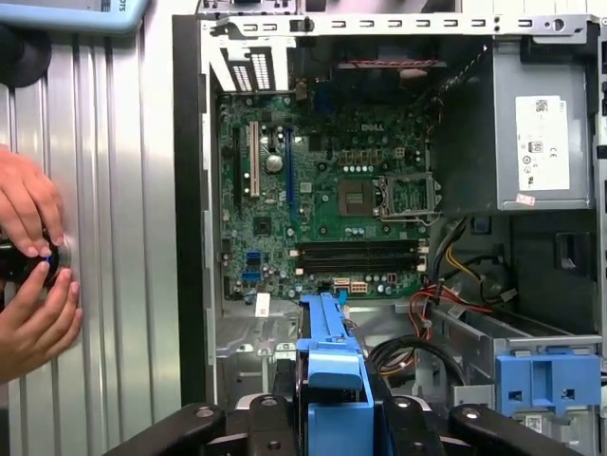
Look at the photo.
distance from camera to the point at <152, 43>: 0.454 m
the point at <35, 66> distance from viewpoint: 0.445 m
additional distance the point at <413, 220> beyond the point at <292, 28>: 0.146 m
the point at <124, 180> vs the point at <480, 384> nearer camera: the point at <480, 384>
